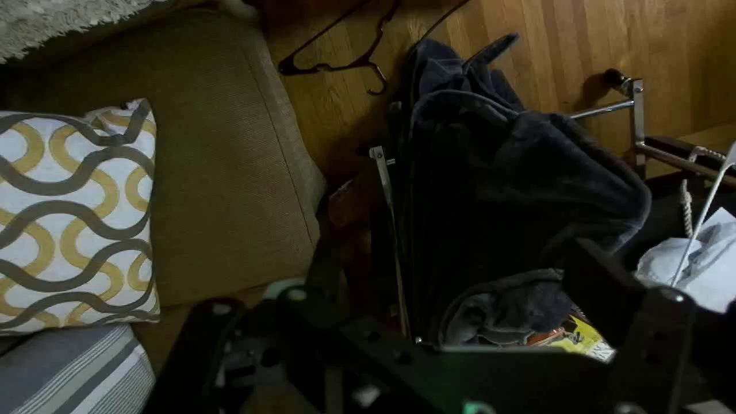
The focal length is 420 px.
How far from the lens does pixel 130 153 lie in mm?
761

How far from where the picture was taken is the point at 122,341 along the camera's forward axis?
3.202 ft

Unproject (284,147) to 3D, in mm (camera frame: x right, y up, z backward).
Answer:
(-177, 125, -865)

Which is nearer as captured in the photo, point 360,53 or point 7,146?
point 7,146

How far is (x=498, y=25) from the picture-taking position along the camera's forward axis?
3.828 ft

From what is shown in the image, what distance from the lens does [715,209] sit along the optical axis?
32.02 inches

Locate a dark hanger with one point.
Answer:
(345, 63)

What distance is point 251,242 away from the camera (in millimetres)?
880

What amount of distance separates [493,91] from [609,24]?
0.421 meters

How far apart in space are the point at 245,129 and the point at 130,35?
0.813 feet

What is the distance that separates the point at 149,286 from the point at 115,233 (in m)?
0.152

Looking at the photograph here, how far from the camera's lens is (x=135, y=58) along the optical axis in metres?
0.758

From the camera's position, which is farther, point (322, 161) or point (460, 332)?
point (322, 161)

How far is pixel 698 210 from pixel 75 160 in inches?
44.48

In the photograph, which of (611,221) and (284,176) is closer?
(611,221)

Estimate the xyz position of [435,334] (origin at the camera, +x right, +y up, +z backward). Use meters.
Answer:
(0.105, -0.205, -0.685)

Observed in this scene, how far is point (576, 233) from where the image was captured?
0.589 m

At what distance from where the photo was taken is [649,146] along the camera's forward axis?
3.751 feet
